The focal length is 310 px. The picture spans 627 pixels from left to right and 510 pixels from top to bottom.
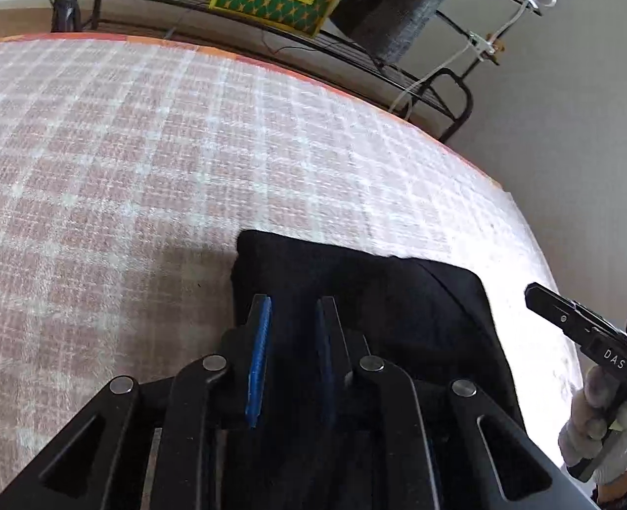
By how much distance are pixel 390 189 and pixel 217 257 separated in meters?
0.220

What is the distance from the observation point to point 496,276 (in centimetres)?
38.1

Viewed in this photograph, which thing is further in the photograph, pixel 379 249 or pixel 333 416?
pixel 379 249

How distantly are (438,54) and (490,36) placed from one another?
437mm

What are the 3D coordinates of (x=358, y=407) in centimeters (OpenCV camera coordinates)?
(1.2, 3.9, 7.1)

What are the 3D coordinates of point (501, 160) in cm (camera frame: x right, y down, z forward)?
(93.5, -43.6, 123.7)

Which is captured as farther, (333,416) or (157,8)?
(157,8)

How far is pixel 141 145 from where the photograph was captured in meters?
0.204

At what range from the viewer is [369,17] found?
2.084 feet

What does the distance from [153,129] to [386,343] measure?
0.245 metres

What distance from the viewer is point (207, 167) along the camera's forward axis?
8.86 inches

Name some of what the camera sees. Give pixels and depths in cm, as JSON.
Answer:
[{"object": "folded black garment", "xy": [390, 290], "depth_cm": 20.5}, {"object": "pink-and-white checked blanket", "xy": [119, 173], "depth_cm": 18.4}]

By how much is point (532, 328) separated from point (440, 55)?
55.60 inches

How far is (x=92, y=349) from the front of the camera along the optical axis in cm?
12.7

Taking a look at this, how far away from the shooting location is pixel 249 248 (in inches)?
6.96

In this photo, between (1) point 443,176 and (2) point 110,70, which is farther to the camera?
(1) point 443,176

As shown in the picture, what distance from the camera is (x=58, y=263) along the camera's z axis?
0.446 ft

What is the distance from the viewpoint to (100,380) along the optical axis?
123 millimetres
